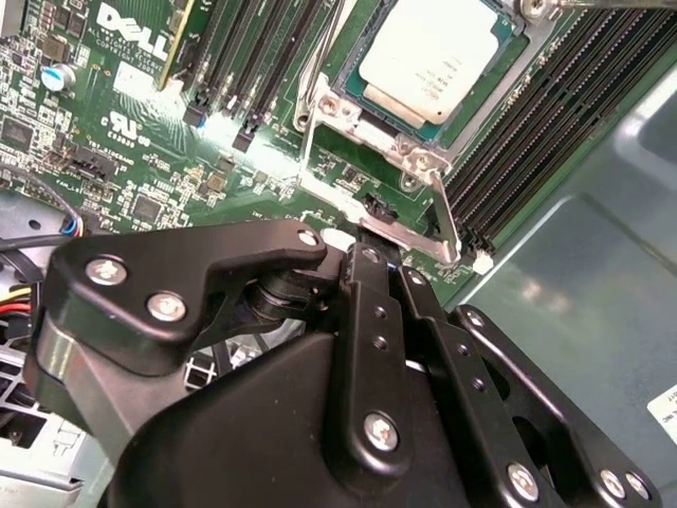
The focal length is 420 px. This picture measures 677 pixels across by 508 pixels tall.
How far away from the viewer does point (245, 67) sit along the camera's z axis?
0.162 metres

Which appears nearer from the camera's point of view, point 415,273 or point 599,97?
point 415,273

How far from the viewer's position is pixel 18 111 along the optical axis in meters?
0.170

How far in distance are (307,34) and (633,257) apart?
147 millimetres

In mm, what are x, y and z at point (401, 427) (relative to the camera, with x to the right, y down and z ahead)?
(10, 28, 66)

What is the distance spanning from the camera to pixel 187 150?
18.2cm

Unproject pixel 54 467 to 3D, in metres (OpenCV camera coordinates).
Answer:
(-0.119, 0.091, 0.175)

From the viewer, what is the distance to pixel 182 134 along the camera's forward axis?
179 millimetres

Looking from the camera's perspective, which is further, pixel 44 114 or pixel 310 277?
pixel 44 114

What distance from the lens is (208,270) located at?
3.29 inches

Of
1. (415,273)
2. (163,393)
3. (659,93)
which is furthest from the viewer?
(659,93)

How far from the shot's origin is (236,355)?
267mm

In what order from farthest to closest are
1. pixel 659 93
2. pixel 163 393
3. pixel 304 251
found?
pixel 659 93 → pixel 304 251 → pixel 163 393

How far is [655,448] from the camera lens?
0.122m

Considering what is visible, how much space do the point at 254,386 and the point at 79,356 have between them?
2.8 centimetres

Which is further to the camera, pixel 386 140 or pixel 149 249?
pixel 386 140

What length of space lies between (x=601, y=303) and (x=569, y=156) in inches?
2.80

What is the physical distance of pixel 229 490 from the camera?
0.171 feet

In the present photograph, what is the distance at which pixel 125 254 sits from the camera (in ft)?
0.246

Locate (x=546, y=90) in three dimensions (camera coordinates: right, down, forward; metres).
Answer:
(0.087, -0.067, 0.173)

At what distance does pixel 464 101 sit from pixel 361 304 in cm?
11.9

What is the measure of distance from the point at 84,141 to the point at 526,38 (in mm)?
186

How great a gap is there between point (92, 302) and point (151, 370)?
0.014 metres
